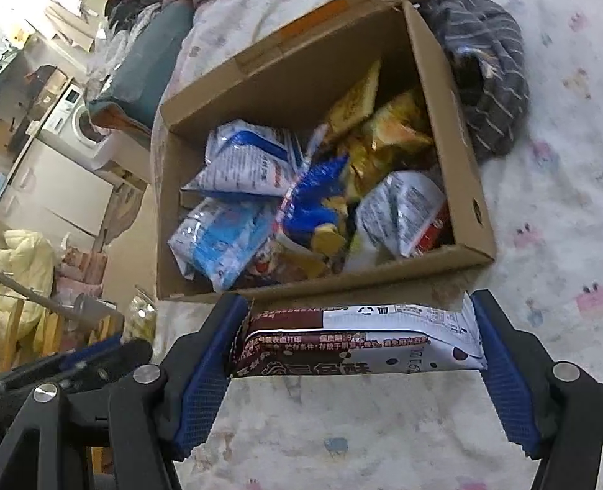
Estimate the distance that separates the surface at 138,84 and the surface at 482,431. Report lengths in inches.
28.5
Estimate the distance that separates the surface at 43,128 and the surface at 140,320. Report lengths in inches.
113.5
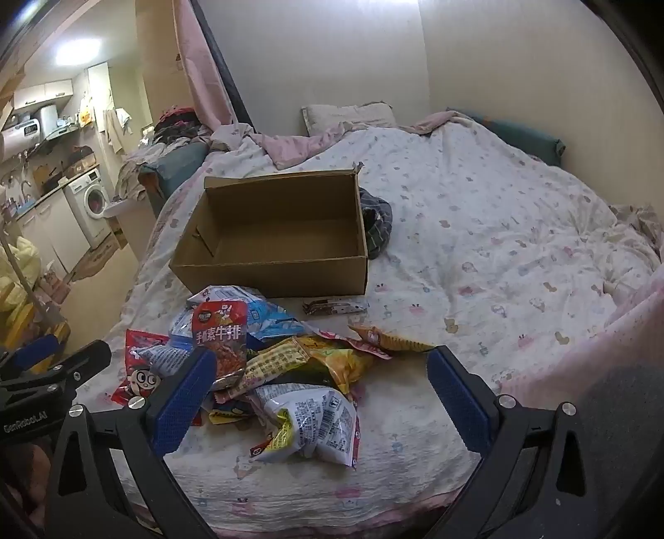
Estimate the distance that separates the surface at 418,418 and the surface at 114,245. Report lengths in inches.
107.9
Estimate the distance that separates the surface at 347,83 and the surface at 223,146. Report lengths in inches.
44.8
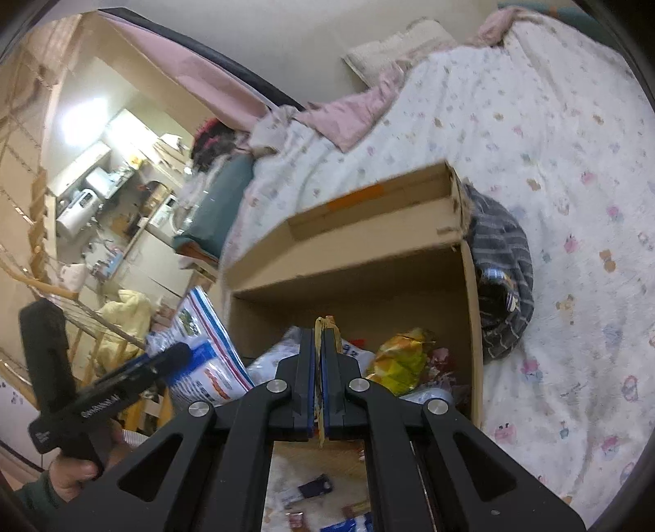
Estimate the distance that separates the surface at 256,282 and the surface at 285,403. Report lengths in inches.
9.5
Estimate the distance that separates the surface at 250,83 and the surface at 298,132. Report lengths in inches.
17.7
